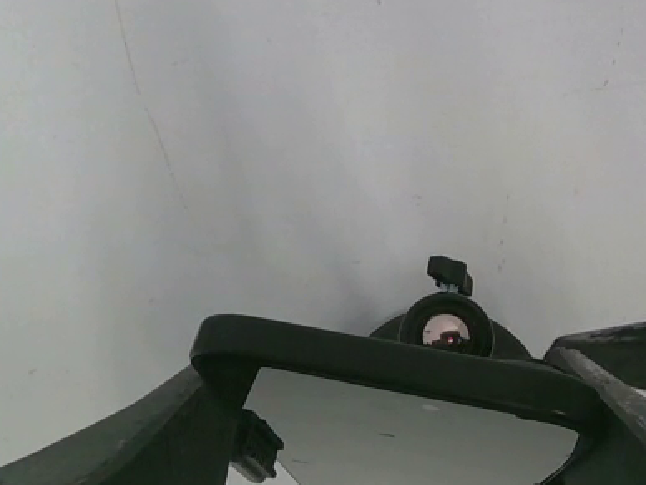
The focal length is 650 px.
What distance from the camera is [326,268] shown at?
37.5 centimetres

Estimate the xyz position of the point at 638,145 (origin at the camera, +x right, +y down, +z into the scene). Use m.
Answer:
(0.215, -0.067, 0.421)

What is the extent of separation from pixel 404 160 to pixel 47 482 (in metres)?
0.337

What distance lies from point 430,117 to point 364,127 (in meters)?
0.044

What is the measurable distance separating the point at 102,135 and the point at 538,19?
290 millimetres

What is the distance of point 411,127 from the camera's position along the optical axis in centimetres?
40.4

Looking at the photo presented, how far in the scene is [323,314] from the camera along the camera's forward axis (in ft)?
1.210

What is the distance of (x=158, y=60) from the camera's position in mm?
395

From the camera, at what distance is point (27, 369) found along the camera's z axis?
1.131 feet

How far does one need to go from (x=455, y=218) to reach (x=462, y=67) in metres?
0.103

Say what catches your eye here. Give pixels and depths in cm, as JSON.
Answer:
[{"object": "worktop", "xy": [367, 37], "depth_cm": 41.5}, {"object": "phone", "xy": [417, 442], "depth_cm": 13.5}]

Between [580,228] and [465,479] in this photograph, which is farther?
[580,228]

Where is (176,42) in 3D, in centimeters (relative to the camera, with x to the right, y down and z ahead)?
(-8.4, -11.7, 39.9)

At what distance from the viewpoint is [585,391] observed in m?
0.107

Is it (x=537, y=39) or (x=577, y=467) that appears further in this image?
(x=537, y=39)

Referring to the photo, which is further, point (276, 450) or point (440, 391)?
point (276, 450)

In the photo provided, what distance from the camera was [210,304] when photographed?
1.192 feet

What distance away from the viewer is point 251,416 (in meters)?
0.143
